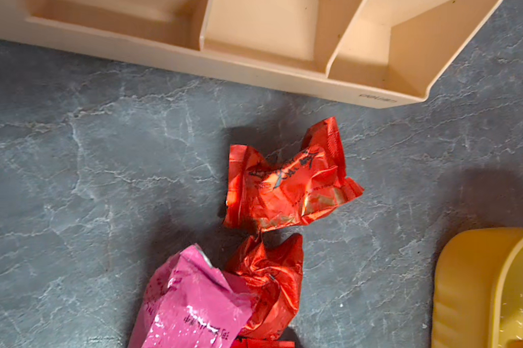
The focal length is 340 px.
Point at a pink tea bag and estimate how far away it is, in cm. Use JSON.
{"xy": [191, 319], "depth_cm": 18.3}
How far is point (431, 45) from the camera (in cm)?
23.9
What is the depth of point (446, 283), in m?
0.294
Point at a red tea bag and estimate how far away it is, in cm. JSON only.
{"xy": [290, 194], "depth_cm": 21.9}
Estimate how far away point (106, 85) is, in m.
0.212
